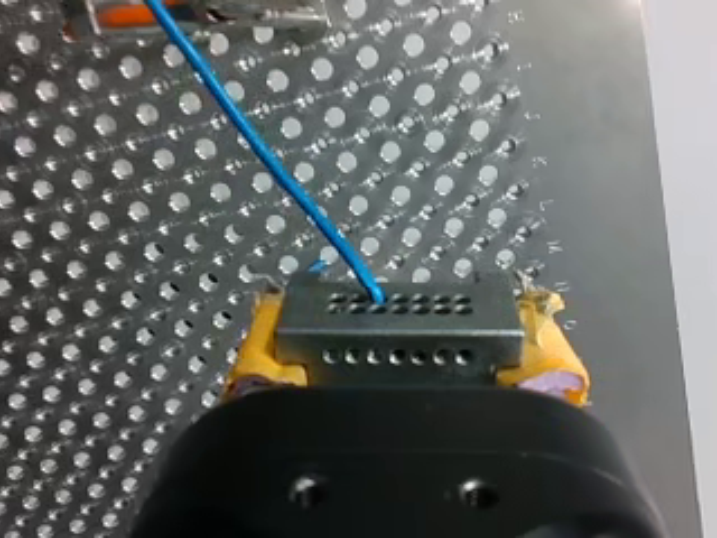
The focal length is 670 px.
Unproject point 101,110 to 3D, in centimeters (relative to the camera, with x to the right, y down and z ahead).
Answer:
(-11.4, -7.0, 31.1)

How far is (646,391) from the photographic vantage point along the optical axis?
349 mm

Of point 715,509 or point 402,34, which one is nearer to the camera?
point 402,34

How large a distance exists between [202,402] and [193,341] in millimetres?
34

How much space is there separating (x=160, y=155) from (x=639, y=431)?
283 millimetres

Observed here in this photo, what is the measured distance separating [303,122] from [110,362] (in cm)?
15.7

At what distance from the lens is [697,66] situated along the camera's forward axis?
1.022 ft

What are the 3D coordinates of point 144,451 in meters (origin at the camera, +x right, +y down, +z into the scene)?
(-0.113, 0.097, 0.364)

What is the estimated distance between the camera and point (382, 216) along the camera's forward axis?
0.328 metres

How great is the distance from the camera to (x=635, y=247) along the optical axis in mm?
326

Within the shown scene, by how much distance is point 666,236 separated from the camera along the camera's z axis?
1.062ft

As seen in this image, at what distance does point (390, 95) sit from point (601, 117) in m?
0.098

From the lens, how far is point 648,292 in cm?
33.3

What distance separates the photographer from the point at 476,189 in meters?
0.325

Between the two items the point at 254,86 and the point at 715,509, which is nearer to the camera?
the point at 254,86

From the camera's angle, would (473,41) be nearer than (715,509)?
Yes

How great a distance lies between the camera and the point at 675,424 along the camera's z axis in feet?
1.161

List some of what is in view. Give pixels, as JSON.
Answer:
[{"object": "thin blue cable", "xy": [261, 144]}, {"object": "dark grey connector", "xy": [397, 326]}]
